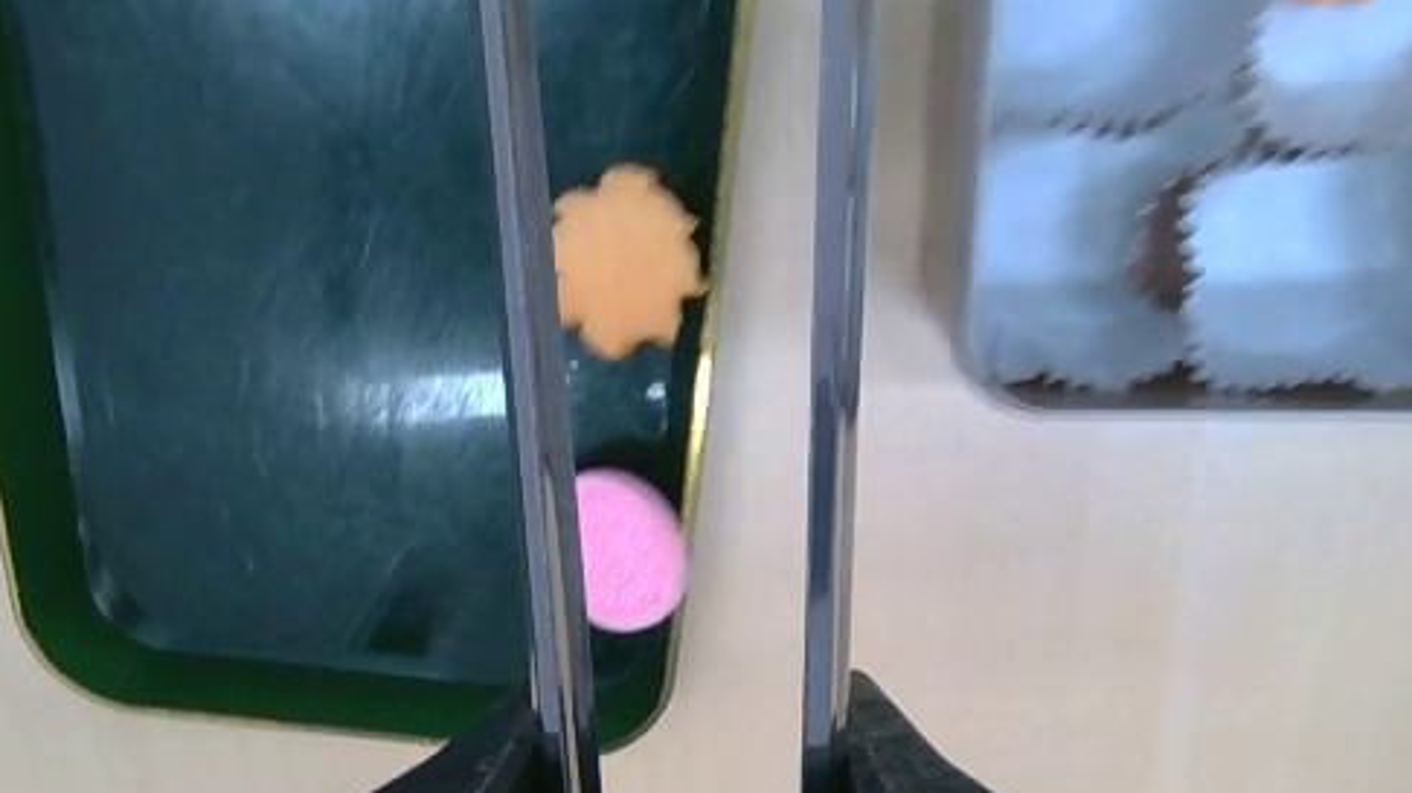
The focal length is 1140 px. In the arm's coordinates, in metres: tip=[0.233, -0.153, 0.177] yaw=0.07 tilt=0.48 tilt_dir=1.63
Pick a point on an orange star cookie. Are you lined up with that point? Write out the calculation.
Orange star cookie: at (629, 257)
Going straight down, the gripper lands at: (723, 373)
Error right in the image ~ -0.022 m
Error up in the image ~ 0.034 m
Image right, in the arm's axes = (cos(yaw), sin(yaw)) = (cos(0.07), sin(0.07)) = (0.998, 0.070)
Image up, in the arm's axes = (-sin(yaw), cos(yaw)) = (-0.070, 0.998)
Move = error right * image right + error up * image up = -0.022 * (0.998, 0.070) + 0.034 * (-0.070, 0.998) = (-0.024, 0.032) m
New position = tip + move = (0.233, -0.153) + (-0.024, 0.032) = (0.209, -0.121) m
Distance to move = sqrt((-0.024)**2 + 0.032**2) = 0.040 m
Lined up (within 0.02 m)? 0.040 >= 0.02, so no
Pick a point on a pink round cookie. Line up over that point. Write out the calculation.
Pink round cookie: at (634, 547)
Going straight down, the gripper lands at: (723, 373)
Error right in the image ~ -0.023 m
Error up in the image ~ -0.041 m
Image right, in the arm's axes = (cos(yaw), sin(yaw)) = (cos(0.07), sin(0.07)) = (0.998, 0.070)
Image up, in the arm's axes = (-sin(yaw), cos(yaw)) = (-0.070, 0.998)
Move = error right * image right + error up * image up = -0.023 * (0.998, 0.070) + (-0.041) * (-0.070, 0.998) = (-0.020, -0.043) m
New position = tip + move = (0.233, -0.153) + (-0.020, -0.043) = (0.213, -0.196) m
Distance to move = sqrt((-0.020)**2 + (-0.043)**2) = 0.047 m
Lined up to begin with (within 0.02 m)? 0.047 >= 0.02, so no
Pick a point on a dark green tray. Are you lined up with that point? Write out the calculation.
Dark green tray: at (201, 68)
Going straight down, the gripper lands at: (723, 373)
Error right in the image ~ -0.123 m
Error up in the image ~ 0.076 m
Image right, in the arm's axes = (cos(yaw), sin(yaw)) = (cos(0.07), sin(0.07)) = (0.998, 0.070)
Image up, in the arm's axes = (-sin(yaw), cos(yaw)) = (-0.070, 0.998)
Move = error right * image right + error up * image up = -0.123 * (0.998, 0.070) + 0.076 * (-0.070, 0.998) = (-0.128, 0.067) m
New position = tip + move = (0.233, -0.153) + (-0.128, 0.067) = (0.105, -0.086) m
Distance to move = sqrt((-0.128)**2 + 0.067**2) = 0.144 m
Lined up (within 0.02 m)? 0.144 >= 0.02, so no
